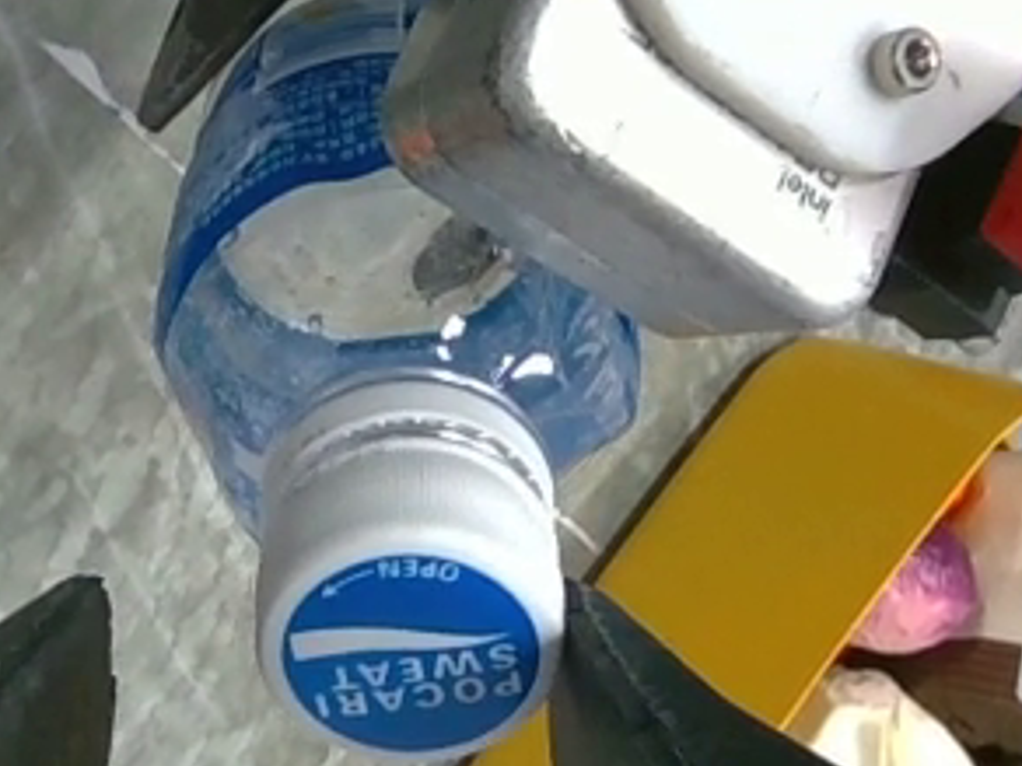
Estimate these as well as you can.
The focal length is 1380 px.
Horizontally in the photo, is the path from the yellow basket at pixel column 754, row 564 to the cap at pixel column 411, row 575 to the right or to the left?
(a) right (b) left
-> b
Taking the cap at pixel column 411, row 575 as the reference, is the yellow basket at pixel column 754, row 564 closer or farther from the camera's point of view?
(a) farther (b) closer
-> a
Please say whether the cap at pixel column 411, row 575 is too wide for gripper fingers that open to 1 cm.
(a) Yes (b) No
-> a
